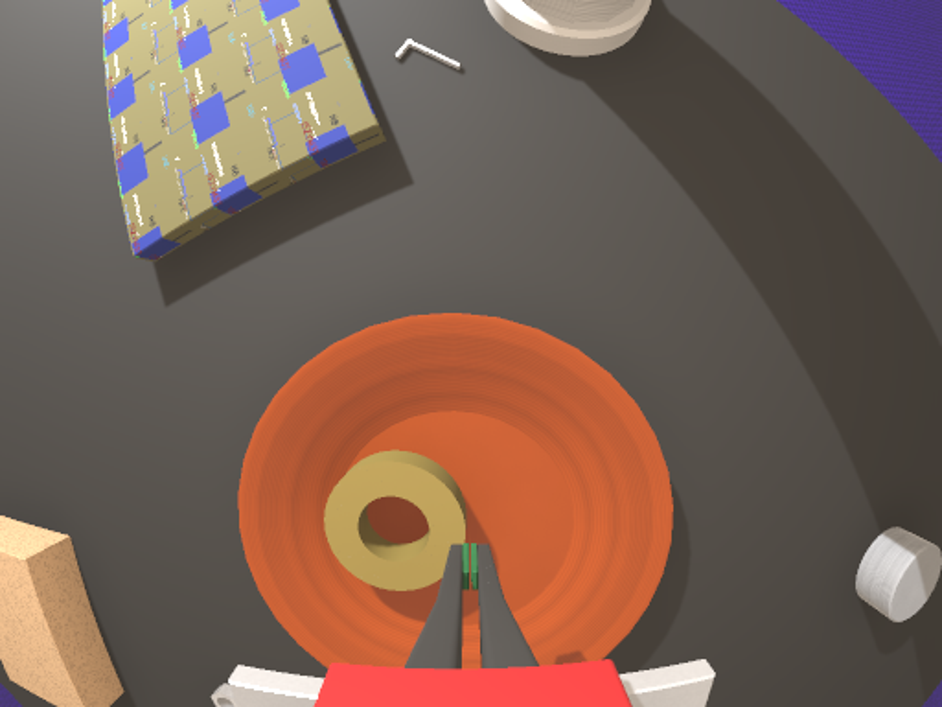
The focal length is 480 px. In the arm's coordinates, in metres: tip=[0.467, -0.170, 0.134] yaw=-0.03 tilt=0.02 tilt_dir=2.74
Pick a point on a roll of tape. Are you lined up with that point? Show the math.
Roll of tape: pixel (376, 549)
Going straight down, the gripper lands at: (472, 487)
Offset right in the image ≈ -0.043 m
Offset up in the image ≈ -0.026 m
Image right, in the arm's axes = (cos(yaw), sin(yaw)) = (cos(-0.03), sin(-0.03)) = (1.000, -0.030)
Image up, in the arm's axes = (-sin(yaw), cos(yaw)) = (0.030, 1.000)
Move = offset right · image right + offset up · image up = -0.043 · (1.000, -0.030) + (-0.026) · (0.030, 1.000) = (-0.044, -0.025) m
New position = tip + move = (0.467, -0.170) + (-0.044, -0.025) = (0.423, -0.195) m
Distance to move = √((-0.044)² + (-0.025)²) = 0.051 m
Lined up (within 0.02 m)? 0.051 ≥ 0.02, so no
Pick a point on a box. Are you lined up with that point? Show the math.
Box: pixel (223, 107)
Going straight down, the gripper lands at: (472, 487)
Offset right in the image ≈ -0.121 m
Offset up in the image ≈ 0.185 m
Image right, in the arm's axes = (cos(yaw), sin(yaw)) = (cos(-0.03), sin(-0.03)) = (1.000, -0.030)
Image up, in the arm's axes = (-sin(yaw), cos(yaw)) = (0.030, 1.000)
Move = offset right · image right + offset up · image up = -0.121 · (1.000, -0.030) + 0.185 · (0.030, 1.000) = (-0.115, 0.189) m
New position = tip + move = (0.467, -0.170) + (-0.115, 0.189) = (0.352, 0.019) m
Distance to move = √((-0.115)² + 0.189²) = 0.221 m
Lined up (within 0.02 m)? 0.221 ≥ 0.02, so no
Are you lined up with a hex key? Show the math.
Hex key: pixel (429, 52)
Going straight down, the gripper lands at: (472, 487)
Offset right in the image ≈ -0.019 m
Offset up in the image ≈ 0.214 m
Image right, in the arm's axes = (cos(yaw), sin(yaw)) = (cos(-0.03), sin(-0.03)) = (1.000, -0.030)
Image up, in the arm's axes = (-sin(yaw), cos(yaw)) = (0.030, 1.000)
Move = offset right · image right + offset up · image up = -0.019 · (1.000, -0.030) + 0.214 · (0.030, 1.000) = (-0.013, 0.215) m
New position = tip + move = (0.467, -0.170) + (-0.013, 0.215) = (0.454, 0.045) m
Distance to move = √((-0.013)² + 0.215²) = 0.215 m
Lined up (within 0.02 m)? 0.215 ≥ 0.02, so no
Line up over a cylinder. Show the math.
Cylinder: pixel (898, 573)
Going straight down, the gripper lands at: (472, 487)
Offset right in the image ≈ 0.258 m
Offset up in the image ≈ -0.071 m
Image right, in the arm's axes = (cos(yaw), sin(yaw)) = (cos(-0.03), sin(-0.03)) = (1.000, -0.030)
Image up, in the arm's axes = (-sin(yaw), cos(yaw)) = (0.030, 1.000)
Move = offset right · image right + offset up · image up = 0.258 · (1.000, -0.030) + (-0.071) · (0.030, 1.000) = (0.256, -0.079) m
New position = tip + move = (0.467, -0.170) + (0.256, -0.079) = (0.723, -0.249) m
Distance to move = √(0.256² + (-0.079)²) = 0.268 m
Lined up to begin with (within 0.02 m)? 0.268 ≥ 0.02, so no
